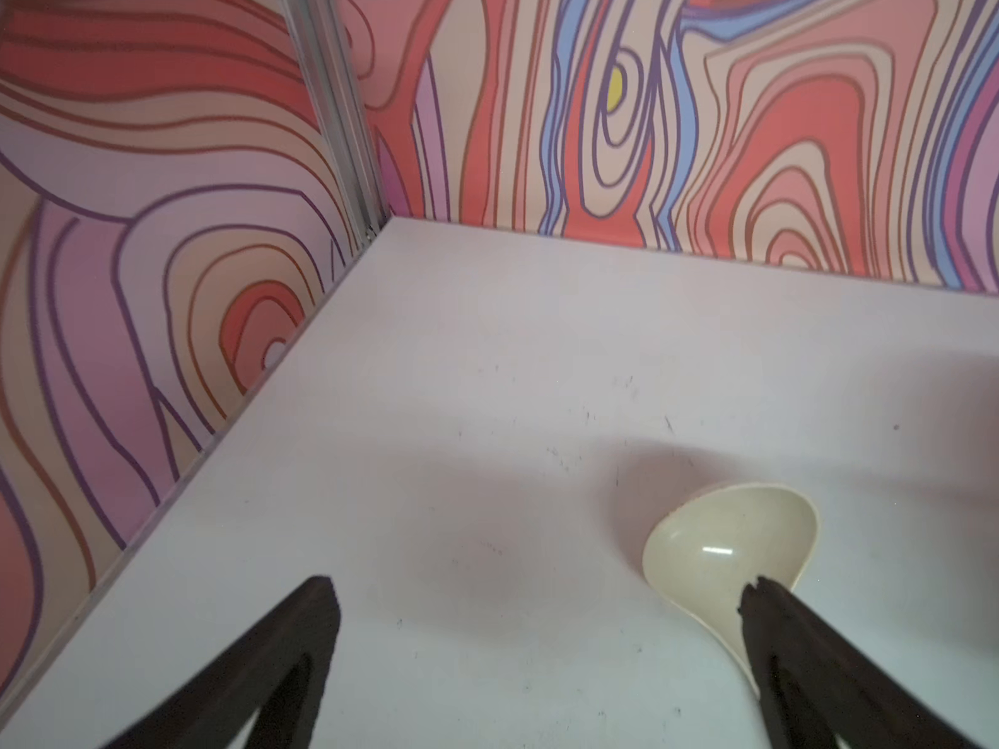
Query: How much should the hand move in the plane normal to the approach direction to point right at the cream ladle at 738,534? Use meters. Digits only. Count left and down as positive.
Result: -0.115, 0.107
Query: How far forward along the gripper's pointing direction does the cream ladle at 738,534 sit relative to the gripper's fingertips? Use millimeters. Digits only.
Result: 116
